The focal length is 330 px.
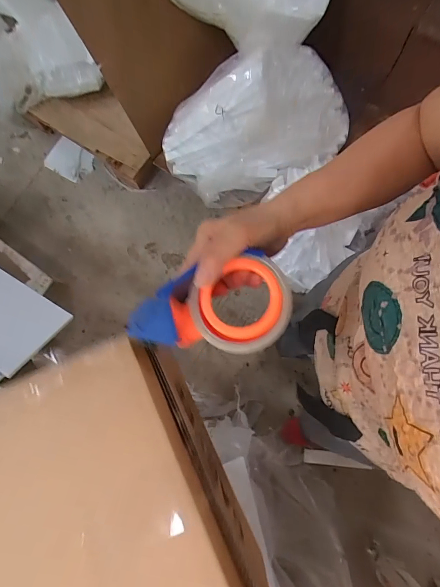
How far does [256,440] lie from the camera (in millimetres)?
1178

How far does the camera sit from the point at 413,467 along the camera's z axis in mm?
215

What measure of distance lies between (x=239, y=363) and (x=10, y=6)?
5.665ft

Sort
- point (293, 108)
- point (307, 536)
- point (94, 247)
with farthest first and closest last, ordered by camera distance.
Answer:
1. point (94, 247)
2. point (307, 536)
3. point (293, 108)

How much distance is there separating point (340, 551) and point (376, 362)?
48.63 inches

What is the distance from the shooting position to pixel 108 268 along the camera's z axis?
4.478 ft

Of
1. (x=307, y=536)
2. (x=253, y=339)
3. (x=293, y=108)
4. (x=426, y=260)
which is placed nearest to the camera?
(x=426, y=260)

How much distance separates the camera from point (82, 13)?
3.014ft

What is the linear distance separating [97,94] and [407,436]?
1.614 metres

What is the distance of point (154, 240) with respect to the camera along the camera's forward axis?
4.550 feet

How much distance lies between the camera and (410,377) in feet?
0.723

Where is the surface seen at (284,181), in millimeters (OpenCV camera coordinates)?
(220, -383, 1133)

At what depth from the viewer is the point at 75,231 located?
1410 mm

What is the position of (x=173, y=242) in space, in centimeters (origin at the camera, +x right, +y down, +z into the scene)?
(-19.4, -21.1, 138.1)

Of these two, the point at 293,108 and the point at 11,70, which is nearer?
the point at 293,108

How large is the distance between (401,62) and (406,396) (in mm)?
1234

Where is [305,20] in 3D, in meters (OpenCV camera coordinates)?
(0.263, -0.840, 1.023)

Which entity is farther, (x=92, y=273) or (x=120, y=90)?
(x=92, y=273)

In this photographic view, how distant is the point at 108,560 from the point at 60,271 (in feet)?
4.125

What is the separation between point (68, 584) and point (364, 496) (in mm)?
1207

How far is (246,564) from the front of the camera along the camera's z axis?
0.999 feet

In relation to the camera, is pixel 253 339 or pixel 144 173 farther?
pixel 144 173

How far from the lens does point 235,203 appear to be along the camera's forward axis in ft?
4.095
